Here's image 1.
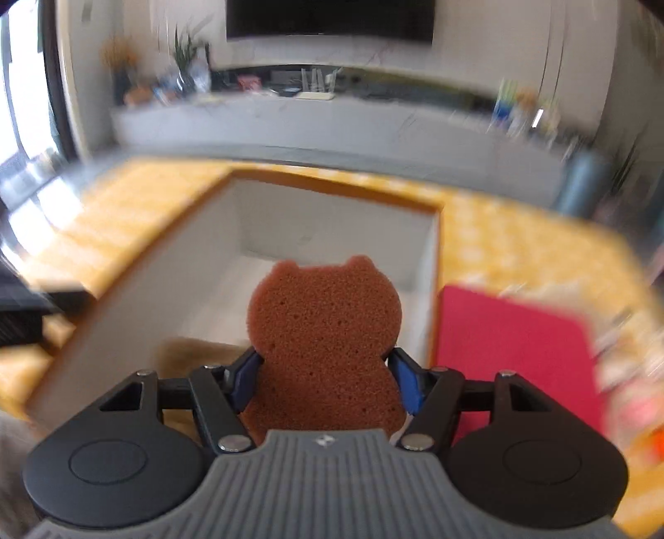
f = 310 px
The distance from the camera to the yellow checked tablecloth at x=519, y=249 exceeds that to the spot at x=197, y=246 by twelve centimetres.
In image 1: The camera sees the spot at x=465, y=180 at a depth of one hundred fifty centimetres.
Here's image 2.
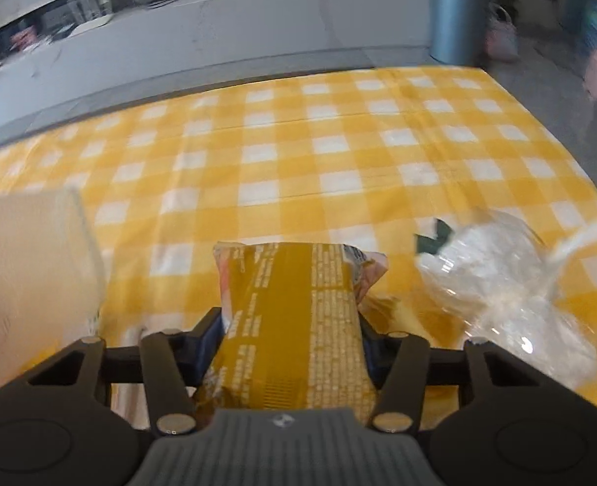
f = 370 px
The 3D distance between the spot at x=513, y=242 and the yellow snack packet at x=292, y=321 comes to thirteen centimetres.
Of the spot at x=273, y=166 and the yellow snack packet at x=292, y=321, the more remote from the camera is the spot at x=273, y=166.
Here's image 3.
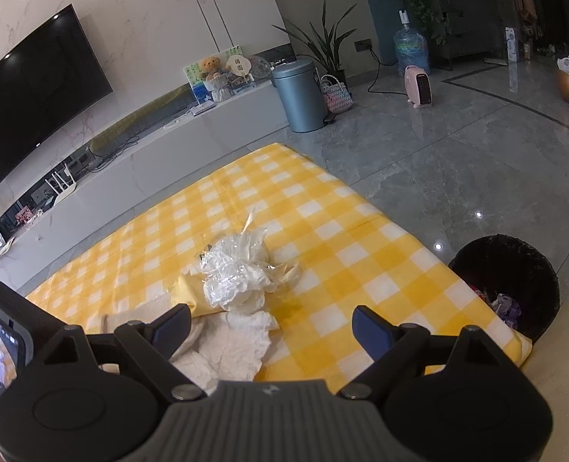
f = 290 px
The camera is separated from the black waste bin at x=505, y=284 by forty-six centimetres.
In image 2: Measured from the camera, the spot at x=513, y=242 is seventeen centimetres away.
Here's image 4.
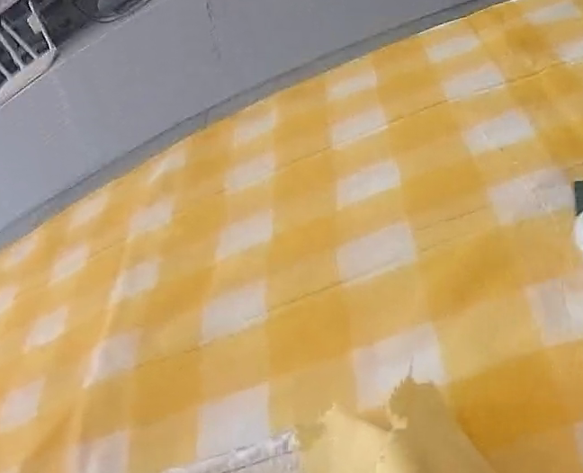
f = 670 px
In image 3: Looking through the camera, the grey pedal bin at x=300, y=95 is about one hundred forty-five centimetres away.
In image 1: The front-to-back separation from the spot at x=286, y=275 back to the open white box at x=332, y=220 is seventeen centimetres.
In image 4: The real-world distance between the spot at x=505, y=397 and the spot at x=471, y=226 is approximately eight centimetres.
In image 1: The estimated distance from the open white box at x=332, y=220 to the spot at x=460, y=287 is sixteen centimetres.
